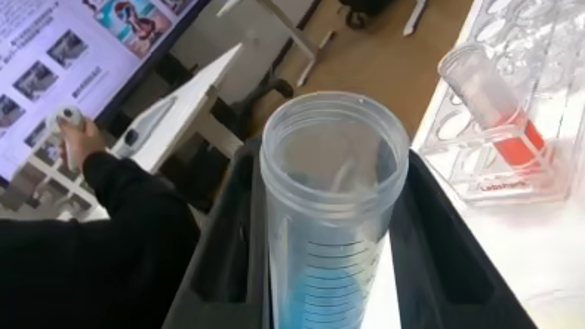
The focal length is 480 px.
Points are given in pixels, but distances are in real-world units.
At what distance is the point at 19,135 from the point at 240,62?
173.0 cm

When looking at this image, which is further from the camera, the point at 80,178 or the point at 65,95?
the point at 65,95

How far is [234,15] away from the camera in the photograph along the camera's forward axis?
12.490ft

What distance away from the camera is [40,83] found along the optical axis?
8.827ft

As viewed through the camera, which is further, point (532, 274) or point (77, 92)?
point (77, 92)

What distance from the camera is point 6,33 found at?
265.7cm

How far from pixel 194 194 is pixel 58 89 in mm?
986

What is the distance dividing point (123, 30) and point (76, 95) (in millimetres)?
523

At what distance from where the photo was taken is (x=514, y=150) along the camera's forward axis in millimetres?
331

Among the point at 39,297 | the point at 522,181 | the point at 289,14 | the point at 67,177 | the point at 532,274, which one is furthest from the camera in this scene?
the point at 289,14

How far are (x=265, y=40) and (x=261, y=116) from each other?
84.7 cm

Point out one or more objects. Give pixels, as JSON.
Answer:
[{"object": "tube", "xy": [329, 236]}]

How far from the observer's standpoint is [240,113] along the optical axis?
3282 millimetres

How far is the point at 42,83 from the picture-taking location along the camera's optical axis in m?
2.695

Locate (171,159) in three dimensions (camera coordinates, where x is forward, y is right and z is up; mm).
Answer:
(3059, -779, 31)

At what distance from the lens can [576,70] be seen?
15.84 inches

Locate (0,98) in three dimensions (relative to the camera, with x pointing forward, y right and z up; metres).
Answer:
(2.581, -1.594, 0.359)

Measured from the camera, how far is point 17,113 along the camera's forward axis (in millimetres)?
2608
